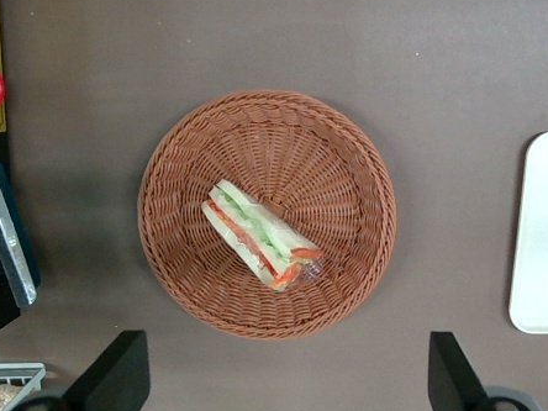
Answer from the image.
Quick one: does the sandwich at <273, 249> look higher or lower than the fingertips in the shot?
The sandwich at <273, 249> is higher in the shot.

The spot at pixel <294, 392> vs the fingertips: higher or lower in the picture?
The spot at pixel <294, 392> is lower in the picture.

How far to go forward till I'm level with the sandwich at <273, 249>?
Still 0.319 m.

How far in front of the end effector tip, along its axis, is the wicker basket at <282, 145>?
About 0.413 m, forward only.

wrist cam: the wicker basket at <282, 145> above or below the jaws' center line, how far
Just 0.032 m up.

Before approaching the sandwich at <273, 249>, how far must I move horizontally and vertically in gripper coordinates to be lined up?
Shift 0.042 m to the left and 0.067 m down.

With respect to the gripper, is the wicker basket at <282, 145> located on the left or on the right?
It's left for the wicker basket at <282, 145>.

